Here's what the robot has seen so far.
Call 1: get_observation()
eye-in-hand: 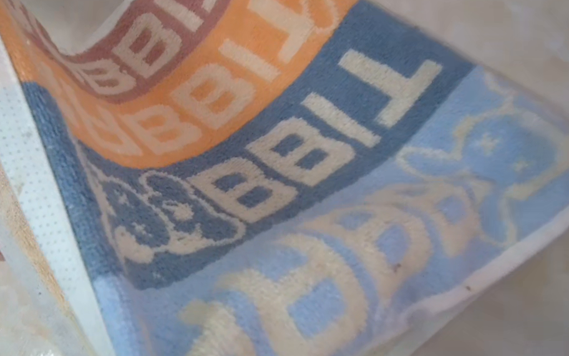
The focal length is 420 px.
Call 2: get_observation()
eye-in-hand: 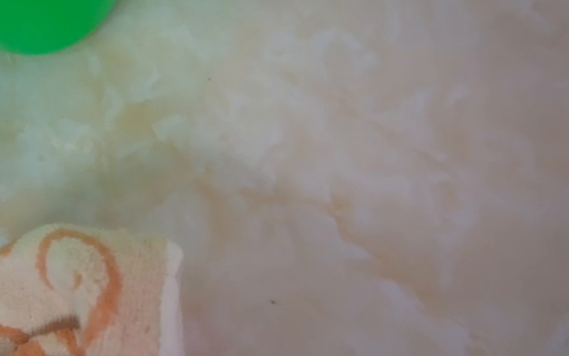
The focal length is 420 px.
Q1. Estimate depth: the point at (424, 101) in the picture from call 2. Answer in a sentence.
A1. Seen from the camera, the point at (424, 101) in the picture from call 2 lies at a depth of 18.0 centimeters.

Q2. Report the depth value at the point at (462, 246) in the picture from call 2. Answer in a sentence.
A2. The distance from the camera to the point at (462, 246) in the picture from call 2 is 17.1 centimeters.

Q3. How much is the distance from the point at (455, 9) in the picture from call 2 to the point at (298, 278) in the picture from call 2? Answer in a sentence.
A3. A straight line from the point at (455, 9) in the picture from call 2 to the point at (298, 278) in the picture from call 2 would be 11.4 centimeters long.

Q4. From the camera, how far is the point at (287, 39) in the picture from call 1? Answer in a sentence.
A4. The point at (287, 39) in the picture from call 1 appears at a camera distance of 24.8 centimeters.

